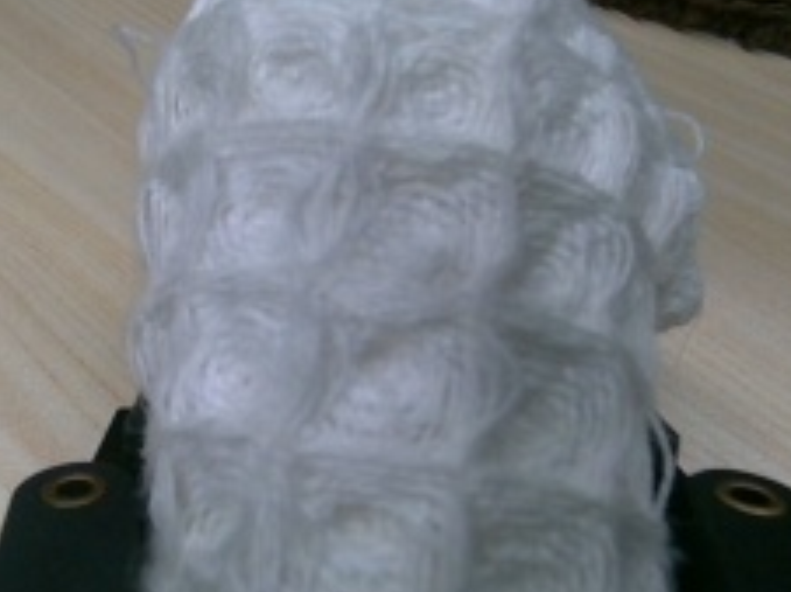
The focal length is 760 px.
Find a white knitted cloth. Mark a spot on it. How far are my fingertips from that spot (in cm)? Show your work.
Where the fingertips would meet: pixel (349, 352), depth: about 11.2 cm
White knitted cloth: pixel (421, 194), depth: about 6.4 cm
Ahead = object depth - fingertip depth = 6.4 - 11.2 = -4.8 cm
Right of the fingertips: about 0.2 cm
Down from the fingertips: about -1.6 cm
Distance = sqrt(ahead^2 + right^2 + down^2) = sqrt((-4.8)^2 + 0.2^2 + (-1.6)^2) = 5.1 cm
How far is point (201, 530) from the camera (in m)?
0.063
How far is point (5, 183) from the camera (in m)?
0.157
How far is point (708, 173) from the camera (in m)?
0.151
